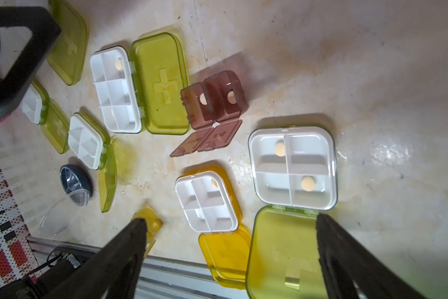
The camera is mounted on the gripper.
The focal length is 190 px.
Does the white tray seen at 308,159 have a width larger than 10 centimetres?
No
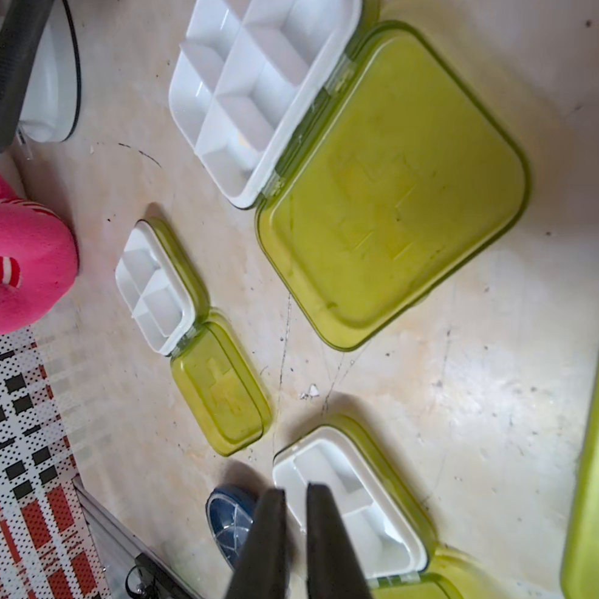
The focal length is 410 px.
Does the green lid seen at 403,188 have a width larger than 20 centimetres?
No
